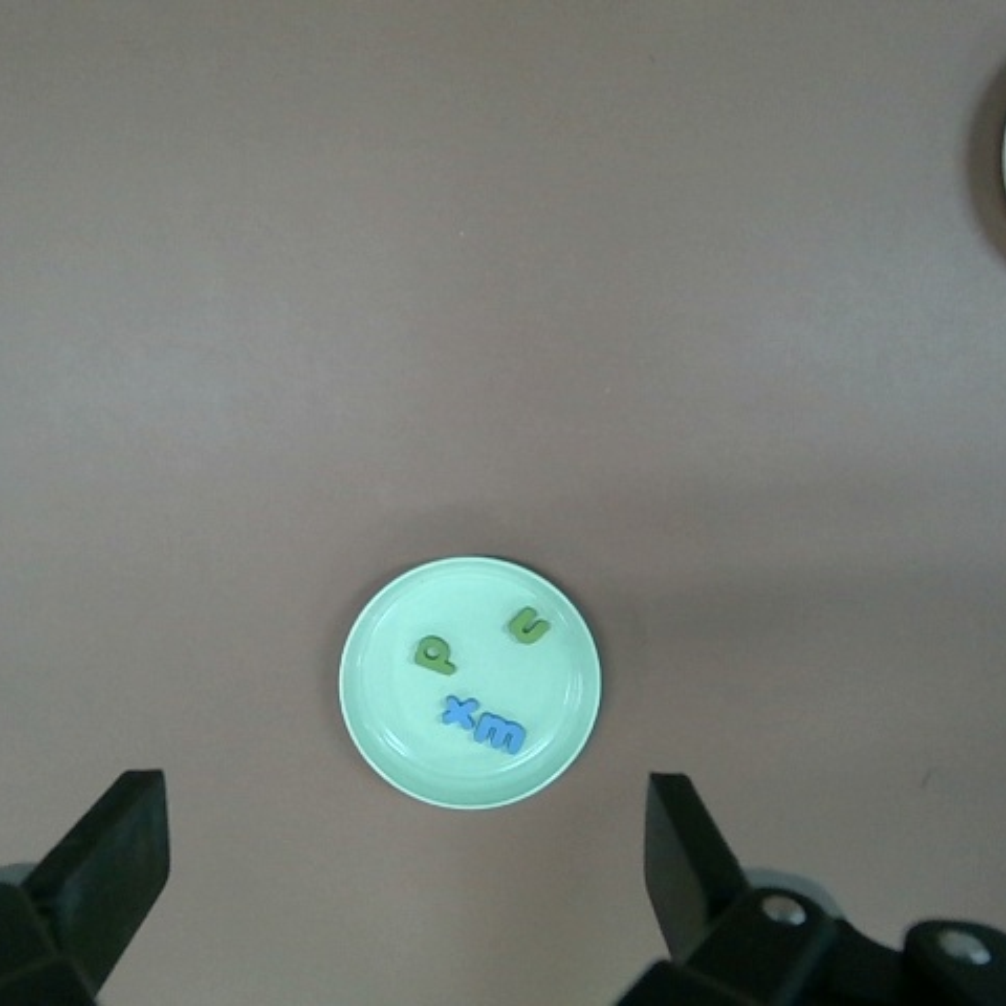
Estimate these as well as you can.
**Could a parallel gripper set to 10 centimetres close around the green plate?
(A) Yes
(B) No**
B

